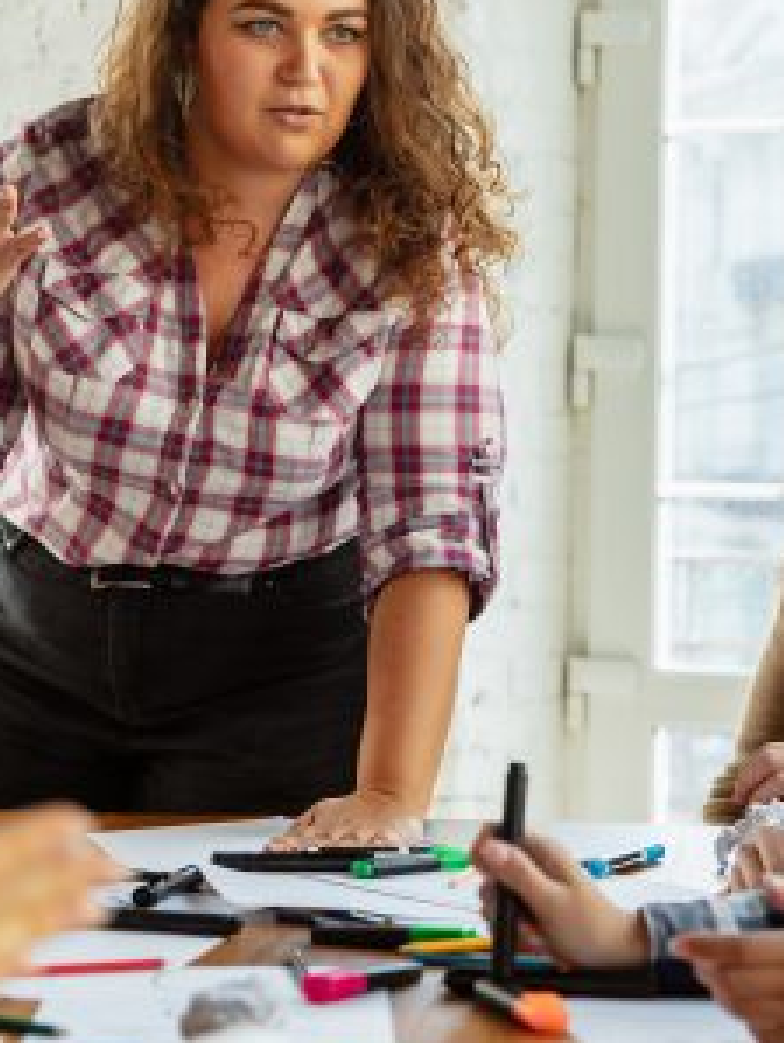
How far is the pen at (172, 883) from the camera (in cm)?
199.4
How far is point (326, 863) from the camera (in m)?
2.123
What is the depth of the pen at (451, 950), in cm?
178.0
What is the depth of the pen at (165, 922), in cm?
185.8
